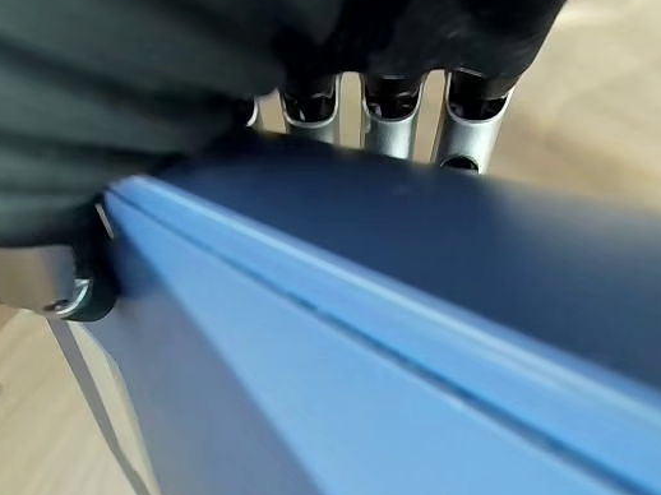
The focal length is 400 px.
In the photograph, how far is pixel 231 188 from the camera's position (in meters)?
0.07

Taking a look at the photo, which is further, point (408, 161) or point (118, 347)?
point (118, 347)

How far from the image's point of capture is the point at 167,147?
7.1 centimetres

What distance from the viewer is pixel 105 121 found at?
0.203 ft

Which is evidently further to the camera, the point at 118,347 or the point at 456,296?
the point at 118,347

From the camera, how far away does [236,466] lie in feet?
0.28

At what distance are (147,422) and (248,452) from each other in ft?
0.18

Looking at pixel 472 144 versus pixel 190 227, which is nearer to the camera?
pixel 190 227

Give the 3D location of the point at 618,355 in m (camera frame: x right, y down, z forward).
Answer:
(0.027, 0.010, 0.039)

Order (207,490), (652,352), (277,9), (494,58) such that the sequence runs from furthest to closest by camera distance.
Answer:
(207,490) > (494,58) > (277,9) > (652,352)

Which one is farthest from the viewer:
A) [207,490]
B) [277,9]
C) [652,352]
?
[207,490]

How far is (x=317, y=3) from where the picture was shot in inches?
2.51

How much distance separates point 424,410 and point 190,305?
0.05 m

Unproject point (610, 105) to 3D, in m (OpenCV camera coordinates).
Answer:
(0.137, -0.069, 0.213)

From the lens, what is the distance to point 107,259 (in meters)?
0.09

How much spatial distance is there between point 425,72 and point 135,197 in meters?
0.06

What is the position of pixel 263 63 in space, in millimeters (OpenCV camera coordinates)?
(-12, -31, 69)

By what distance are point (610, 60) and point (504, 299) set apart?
0.21 meters

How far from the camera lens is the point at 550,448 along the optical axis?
41 millimetres

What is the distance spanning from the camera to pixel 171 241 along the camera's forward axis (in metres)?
0.07

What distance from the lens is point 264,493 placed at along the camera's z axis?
0.271 ft

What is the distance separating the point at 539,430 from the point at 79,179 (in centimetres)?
7.6

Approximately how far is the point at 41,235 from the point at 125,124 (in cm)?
3.0
